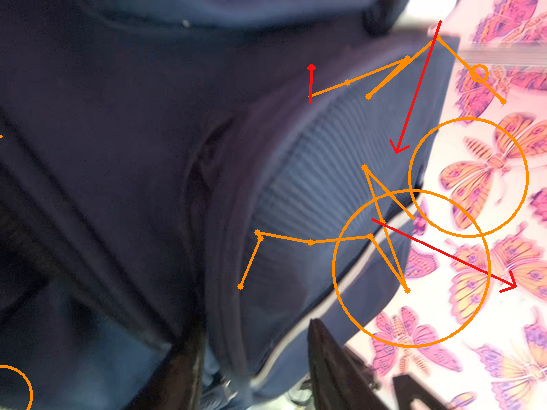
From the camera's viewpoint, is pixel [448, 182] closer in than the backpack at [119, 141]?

nope

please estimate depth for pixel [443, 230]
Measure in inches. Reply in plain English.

Estimated at 26.1 inches.

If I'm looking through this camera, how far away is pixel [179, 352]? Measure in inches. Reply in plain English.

About 2.8 inches.

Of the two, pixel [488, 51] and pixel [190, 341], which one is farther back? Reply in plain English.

I'd go with pixel [488, 51].

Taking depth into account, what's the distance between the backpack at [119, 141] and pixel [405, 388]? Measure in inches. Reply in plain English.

Roughly 8.6 inches in a straight line.

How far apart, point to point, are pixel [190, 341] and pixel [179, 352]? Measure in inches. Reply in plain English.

~0.2 inches

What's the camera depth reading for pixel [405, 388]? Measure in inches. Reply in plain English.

I'd estimate 6.6 inches.

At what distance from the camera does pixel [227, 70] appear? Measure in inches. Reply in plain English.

About 2.4 inches.

